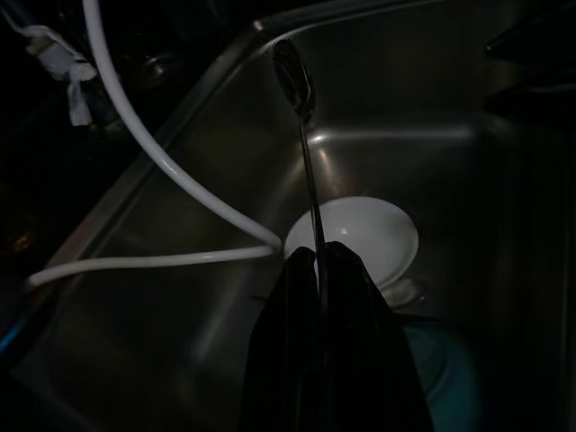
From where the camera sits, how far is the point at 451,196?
1.414ft

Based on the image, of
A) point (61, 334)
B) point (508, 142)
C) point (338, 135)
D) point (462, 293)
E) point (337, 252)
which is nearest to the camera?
point (337, 252)

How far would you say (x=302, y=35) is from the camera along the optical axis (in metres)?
0.47

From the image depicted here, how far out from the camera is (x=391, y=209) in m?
0.43

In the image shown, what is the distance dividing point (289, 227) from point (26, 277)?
0.28 metres

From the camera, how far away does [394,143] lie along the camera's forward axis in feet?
1.70

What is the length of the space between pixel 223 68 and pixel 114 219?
219 mm

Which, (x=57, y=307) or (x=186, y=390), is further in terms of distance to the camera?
(x=186, y=390)

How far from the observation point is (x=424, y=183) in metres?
0.46

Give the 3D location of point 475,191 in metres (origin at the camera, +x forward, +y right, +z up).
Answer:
(0.423, 0.214, 0.026)

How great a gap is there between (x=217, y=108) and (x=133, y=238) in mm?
175

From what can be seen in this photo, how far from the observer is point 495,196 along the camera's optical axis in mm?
407

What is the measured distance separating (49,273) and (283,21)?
0.39 metres

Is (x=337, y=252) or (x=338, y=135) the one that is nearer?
(x=337, y=252)

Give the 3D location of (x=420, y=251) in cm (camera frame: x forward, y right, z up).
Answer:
(39.9, 14.2, -4.2)

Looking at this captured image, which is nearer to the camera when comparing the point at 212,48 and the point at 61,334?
the point at 61,334

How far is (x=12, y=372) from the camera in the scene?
0.25 meters

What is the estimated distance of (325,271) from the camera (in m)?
0.09

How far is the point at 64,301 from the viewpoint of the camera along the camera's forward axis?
0.28 m

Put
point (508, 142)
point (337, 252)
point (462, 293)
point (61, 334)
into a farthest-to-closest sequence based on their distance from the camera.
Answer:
1. point (508, 142)
2. point (462, 293)
3. point (61, 334)
4. point (337, 252)

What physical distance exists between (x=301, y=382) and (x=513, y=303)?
12.93 inches

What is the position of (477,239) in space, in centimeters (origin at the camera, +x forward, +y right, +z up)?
(38.2, 19.5, -2.8)

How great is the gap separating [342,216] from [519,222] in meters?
0.19
